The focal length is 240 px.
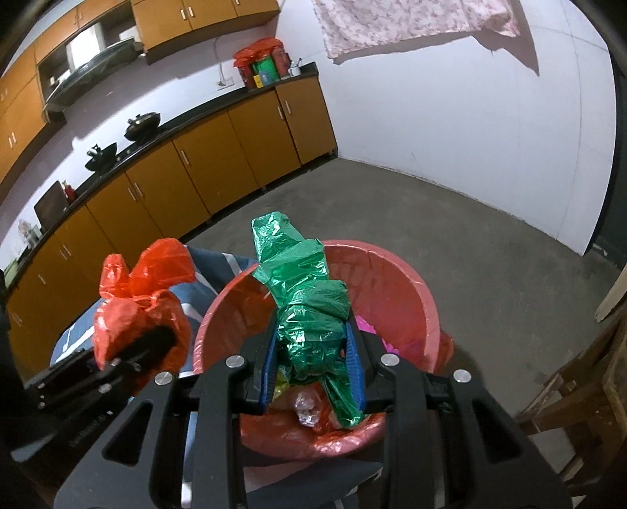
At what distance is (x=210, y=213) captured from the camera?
159.8cm

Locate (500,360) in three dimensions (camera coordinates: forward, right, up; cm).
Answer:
(49.9, 54.8, -31.1)

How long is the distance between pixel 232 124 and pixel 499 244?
166.0cm

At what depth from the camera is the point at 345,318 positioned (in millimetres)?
105

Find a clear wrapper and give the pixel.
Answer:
(308,408)

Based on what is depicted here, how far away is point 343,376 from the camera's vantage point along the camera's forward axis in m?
0.101

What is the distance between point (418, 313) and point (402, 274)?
0.050 m

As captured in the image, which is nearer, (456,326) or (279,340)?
(279,340)

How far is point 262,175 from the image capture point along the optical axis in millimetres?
1677

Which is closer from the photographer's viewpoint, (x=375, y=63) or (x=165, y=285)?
(x=165, y=285)

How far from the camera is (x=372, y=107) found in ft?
4.217

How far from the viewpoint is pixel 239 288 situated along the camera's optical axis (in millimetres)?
324

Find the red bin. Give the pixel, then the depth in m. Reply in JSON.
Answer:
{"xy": [392, 289], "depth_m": 0.287}

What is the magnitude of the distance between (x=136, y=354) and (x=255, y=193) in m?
1.785

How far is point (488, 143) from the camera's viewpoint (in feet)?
2.641

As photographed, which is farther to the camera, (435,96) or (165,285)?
(435,96)

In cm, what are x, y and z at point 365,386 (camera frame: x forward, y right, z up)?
(6.8, 1.7, -4.2)

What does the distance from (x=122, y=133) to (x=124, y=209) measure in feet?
2.506

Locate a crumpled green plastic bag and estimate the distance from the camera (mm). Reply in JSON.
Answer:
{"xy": [301, 297], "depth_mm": 106}

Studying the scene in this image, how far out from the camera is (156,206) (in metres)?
1.353
